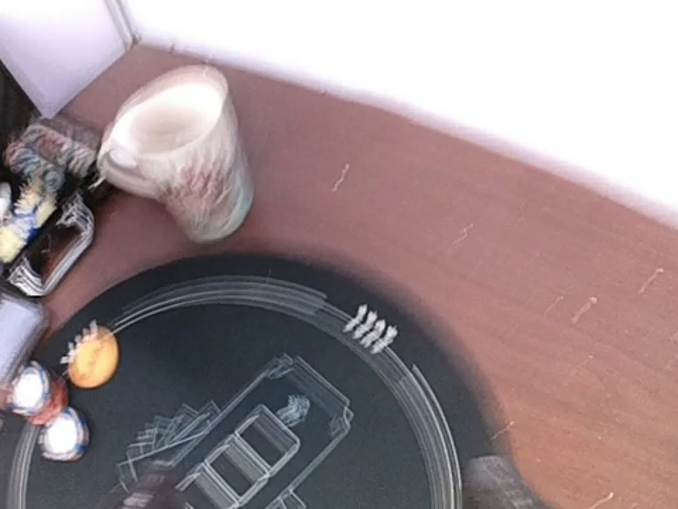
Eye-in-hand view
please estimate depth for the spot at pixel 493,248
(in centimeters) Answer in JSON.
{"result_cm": 44.7}

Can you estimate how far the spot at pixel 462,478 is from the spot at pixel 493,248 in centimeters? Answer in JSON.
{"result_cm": 21.6}

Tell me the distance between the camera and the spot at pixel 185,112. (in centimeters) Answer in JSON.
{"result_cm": 41.9}

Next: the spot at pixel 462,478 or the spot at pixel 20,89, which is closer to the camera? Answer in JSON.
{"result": "spot at pixel 462,478"}

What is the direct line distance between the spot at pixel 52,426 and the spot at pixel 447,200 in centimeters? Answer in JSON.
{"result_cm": 44.7}

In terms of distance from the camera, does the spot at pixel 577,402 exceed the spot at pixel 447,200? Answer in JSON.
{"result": false}

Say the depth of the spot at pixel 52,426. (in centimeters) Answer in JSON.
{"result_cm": 37.3}

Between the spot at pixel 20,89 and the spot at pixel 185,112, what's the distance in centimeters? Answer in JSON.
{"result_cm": 37.4}

